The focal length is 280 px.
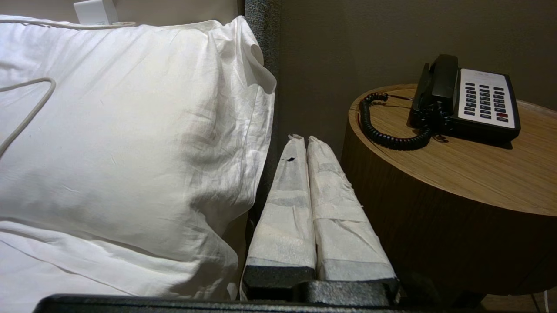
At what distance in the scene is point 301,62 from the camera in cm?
71.8

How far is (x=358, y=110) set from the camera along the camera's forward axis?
51.3 centimetres

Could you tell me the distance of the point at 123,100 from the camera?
32.9cm

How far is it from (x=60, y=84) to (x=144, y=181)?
202mm

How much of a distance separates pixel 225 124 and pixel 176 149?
0.356ft

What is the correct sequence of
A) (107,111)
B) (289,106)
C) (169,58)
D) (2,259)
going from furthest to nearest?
1. (289,106)
2. (169,58)
3. (107,111)
4. (2,259)

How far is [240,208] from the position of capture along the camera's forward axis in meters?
0.375

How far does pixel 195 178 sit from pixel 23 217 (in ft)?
0.545

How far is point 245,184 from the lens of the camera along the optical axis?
0.385 metres

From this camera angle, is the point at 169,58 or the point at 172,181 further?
the point at 169,58

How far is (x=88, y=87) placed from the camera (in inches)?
13.52

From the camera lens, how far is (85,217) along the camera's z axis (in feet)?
0.876

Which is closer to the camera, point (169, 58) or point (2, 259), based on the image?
point (2, 259)

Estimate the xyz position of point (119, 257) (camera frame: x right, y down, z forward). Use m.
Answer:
(-0.154, 0.093, 0.267)

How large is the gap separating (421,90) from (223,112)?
345 mm

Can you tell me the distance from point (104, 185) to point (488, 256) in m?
0.448

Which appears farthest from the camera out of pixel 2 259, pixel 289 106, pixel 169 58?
pixel 289 106

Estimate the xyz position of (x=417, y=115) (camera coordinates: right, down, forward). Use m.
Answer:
(0.221, -0.073, 0.454)

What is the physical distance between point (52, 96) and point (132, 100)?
10.0 cm

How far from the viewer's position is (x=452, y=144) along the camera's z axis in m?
0.435

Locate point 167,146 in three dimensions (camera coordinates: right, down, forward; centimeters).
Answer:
(-11.9, -1.4, 29.8)

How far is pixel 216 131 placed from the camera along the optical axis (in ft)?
1.213

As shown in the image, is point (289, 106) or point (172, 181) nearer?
point (172, 181)
